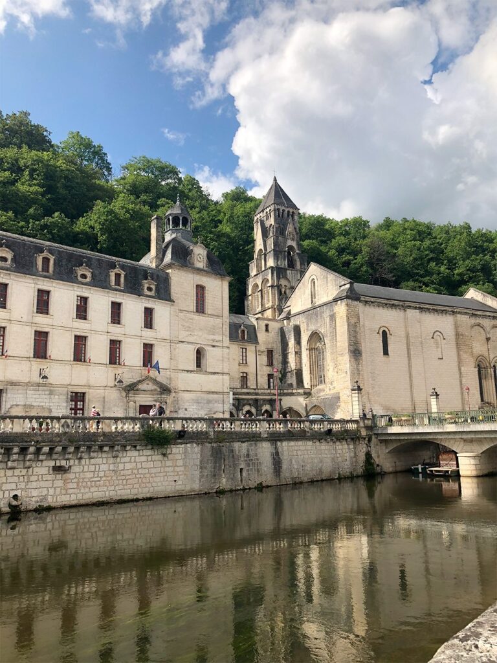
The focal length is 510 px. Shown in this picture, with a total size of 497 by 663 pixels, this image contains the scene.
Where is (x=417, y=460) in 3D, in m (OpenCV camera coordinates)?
(11.70, 8.92, 35.16)

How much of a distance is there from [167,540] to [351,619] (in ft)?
24.1

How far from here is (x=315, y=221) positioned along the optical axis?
72.2 meters

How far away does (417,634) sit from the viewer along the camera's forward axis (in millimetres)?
8211

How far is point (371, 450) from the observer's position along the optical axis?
3181cm

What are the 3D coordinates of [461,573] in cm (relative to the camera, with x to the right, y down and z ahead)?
(481, 545, 1146)

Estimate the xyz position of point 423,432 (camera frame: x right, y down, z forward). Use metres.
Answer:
(10.02, 5.80, 29.11)

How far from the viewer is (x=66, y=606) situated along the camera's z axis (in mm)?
9578

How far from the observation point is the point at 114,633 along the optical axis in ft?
27.5

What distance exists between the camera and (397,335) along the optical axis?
40.3 meters

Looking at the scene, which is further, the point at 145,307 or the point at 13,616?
the point at 145,307

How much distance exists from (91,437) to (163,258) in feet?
54.2

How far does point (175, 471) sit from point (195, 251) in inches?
656

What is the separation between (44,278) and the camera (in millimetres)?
27062

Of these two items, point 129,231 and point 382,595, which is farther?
point 129,231

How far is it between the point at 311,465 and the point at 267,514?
9692 millimetres

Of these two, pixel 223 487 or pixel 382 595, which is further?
pixel 223 487

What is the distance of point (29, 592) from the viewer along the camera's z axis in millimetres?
10406

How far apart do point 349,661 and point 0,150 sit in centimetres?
5537

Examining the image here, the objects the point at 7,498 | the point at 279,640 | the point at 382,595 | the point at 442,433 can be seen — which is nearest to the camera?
the point at 279,640

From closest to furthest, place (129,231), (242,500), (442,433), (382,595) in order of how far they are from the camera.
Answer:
(382,595) → (242,500) → (442,433) → (129,231)

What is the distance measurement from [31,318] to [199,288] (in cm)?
1120

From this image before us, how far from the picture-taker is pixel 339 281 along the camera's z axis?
40.0 m
